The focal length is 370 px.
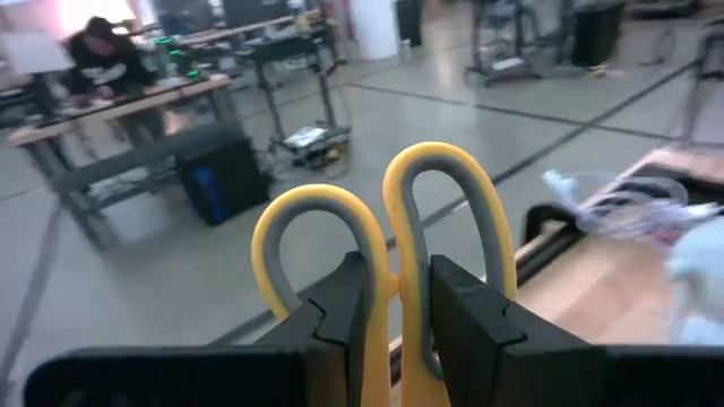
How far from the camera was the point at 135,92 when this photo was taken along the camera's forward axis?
2148 mm

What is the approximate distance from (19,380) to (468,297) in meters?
2.224

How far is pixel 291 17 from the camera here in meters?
2.334

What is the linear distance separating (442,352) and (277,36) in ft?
8.410

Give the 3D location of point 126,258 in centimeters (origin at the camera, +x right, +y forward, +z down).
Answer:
(-145.7, 221.5, 31.4)

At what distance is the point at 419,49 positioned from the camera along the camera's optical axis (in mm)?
4801

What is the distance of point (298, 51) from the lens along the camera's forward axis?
2.384 m

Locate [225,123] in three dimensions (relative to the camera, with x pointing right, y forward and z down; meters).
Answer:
(-0.897, 2.352, -0.535)

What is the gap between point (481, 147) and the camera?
2.339m

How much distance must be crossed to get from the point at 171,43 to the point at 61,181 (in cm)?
105.9

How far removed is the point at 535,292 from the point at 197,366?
1.403 ft

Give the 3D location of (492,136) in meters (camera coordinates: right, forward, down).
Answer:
(0.846, 2.426, -0.469)

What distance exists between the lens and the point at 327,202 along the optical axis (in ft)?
0.347

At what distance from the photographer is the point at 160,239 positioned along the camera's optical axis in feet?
7.664

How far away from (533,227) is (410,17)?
4674 millimetres

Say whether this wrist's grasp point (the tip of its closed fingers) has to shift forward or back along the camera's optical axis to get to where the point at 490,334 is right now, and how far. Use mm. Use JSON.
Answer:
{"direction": "back", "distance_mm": 46}

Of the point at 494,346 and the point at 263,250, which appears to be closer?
the point at 494,346

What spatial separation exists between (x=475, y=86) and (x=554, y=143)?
1.326 m

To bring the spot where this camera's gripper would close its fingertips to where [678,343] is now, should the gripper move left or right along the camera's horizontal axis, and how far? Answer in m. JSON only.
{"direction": "right", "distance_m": 0.256}

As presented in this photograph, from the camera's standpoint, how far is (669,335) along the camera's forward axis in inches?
12.14

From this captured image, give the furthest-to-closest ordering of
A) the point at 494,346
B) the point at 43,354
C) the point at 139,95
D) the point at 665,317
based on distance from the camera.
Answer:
1. the point at 139,95
2. the point at 43,354
3. the point at 665,317
4. the point at 494,346

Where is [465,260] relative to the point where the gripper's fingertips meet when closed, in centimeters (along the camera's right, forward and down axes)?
(41.4, 143.9, 20.8)

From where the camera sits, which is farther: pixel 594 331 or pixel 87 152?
pixel 87 152

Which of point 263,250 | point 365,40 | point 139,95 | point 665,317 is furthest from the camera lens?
point 365,40

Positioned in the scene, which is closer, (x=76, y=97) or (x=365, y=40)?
(x=76, y=97)

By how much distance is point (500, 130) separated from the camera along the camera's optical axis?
8.145ft

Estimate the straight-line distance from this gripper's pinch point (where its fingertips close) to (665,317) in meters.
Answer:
0.376
